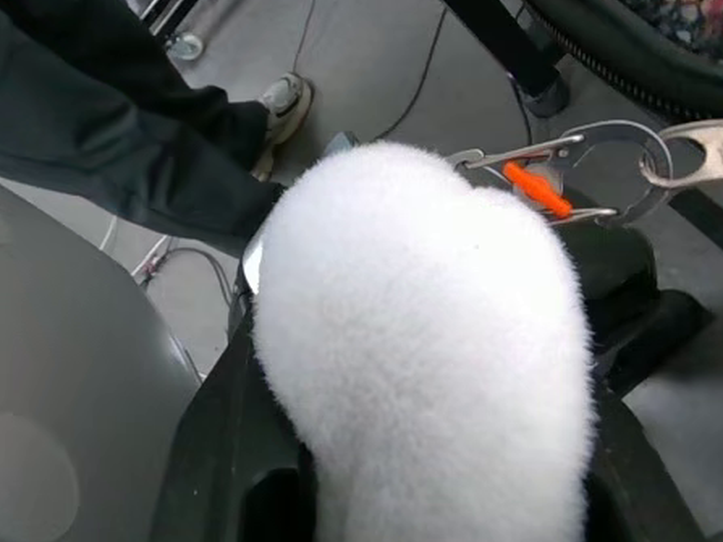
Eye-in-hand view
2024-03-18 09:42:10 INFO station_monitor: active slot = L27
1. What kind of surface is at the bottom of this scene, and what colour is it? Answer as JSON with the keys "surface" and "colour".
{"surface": "floor", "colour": "grey"}
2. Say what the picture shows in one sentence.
The picture shows a white fuzzy object close to the camera, with metal clips next to it and someone's leg and shoe on a grey floor behind.
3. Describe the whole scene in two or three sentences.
A large, white, fuzzy object fills the middle of the view, with metal clips and rings and a small orange piece beside it. A person's leg in dark trousers and a light shoe is at the upper left. Cables run across the grey floor, and dark equipment surrounds the fuzzy object.
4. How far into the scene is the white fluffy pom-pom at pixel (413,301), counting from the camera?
It's 5.9 cm away.
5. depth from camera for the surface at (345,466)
Around 6.2 cm.
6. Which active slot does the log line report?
The log line reports the active slot as L27.
